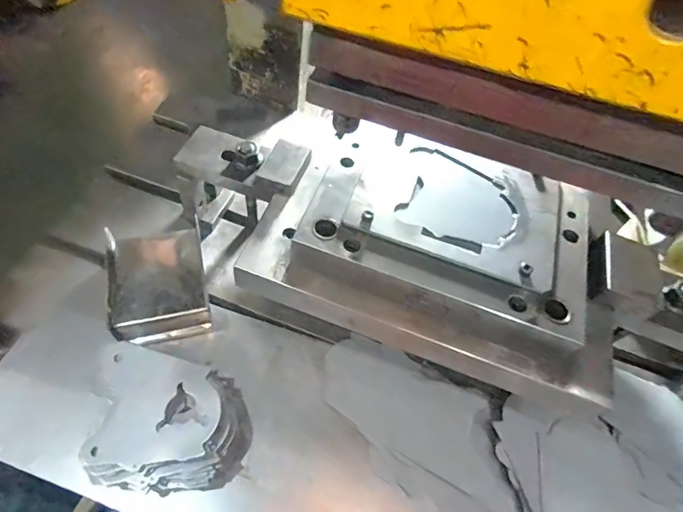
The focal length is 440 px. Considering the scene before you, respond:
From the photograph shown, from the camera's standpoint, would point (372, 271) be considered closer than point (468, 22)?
No

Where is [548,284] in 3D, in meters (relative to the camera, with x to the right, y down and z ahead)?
(0.221, 0.031, 0.497)

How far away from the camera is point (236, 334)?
24.36 inches

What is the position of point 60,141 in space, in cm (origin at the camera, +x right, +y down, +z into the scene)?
(-54.5, -22.2, 81.0)

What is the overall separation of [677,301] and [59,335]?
2.534 feet

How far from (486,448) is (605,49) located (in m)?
0.52

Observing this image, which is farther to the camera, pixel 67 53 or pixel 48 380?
pixel 67 53

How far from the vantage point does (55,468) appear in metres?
0.48

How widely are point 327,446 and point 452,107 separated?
16.55 inches

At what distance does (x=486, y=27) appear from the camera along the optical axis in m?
0.17

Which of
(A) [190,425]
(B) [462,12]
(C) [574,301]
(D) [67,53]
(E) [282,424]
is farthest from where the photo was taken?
(D) [67,53]

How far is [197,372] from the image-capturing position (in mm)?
479

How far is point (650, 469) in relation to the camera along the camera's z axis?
59.4cm

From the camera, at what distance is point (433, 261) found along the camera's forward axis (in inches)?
19.52

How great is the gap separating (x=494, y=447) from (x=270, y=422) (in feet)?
0.93

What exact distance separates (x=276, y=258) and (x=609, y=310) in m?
0.40

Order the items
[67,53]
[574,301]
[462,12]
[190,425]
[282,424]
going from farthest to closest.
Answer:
[67,53], [282,424], [574,301], [190,425], [462,12]

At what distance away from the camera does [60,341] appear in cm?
55.0

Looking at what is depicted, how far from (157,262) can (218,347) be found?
0.476 feet

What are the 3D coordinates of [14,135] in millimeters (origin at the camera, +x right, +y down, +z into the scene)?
(-600, -222, 757)

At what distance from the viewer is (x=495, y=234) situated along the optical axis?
0.53 metres

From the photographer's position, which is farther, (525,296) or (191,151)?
(191,151)

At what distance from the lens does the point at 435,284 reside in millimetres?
486
